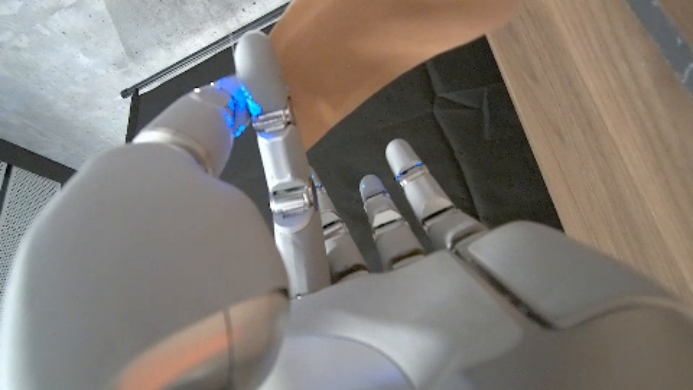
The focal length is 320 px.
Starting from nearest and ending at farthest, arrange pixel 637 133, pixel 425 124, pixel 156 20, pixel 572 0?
pixel 637 133 < pixel 572 0 < pixel 425 124 < pixel 156 20

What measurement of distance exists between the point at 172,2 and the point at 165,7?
26 mm

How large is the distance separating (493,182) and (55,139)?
1.414 metres

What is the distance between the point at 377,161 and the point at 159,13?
0.665 meters

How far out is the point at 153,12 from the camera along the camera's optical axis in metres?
0.757

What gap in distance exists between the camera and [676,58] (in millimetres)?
241

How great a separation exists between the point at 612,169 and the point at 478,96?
30.2cm

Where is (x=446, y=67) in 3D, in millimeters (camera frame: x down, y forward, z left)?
(-219, 632, -181)

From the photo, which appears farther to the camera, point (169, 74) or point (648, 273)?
point (169, 74)

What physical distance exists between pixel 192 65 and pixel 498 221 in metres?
0.811

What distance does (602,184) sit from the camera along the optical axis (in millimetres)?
351

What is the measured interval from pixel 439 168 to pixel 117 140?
1.186 meters

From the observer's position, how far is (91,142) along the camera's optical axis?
1.111 metres

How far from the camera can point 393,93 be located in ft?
2.110

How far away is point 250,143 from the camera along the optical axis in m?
0.685

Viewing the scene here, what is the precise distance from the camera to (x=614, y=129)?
315 millimetres

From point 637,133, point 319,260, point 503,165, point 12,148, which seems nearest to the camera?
point 319,260

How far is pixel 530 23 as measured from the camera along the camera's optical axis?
41.8 cm

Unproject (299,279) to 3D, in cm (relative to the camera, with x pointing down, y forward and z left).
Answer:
(2.7, 10.8, 1.7)

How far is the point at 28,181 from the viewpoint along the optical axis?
104.7 cm

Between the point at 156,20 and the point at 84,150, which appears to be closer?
the point at 156,20

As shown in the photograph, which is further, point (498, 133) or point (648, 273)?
point (498, 133)

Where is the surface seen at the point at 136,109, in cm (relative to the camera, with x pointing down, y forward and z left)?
(-22.8, 85.8, 60.8)
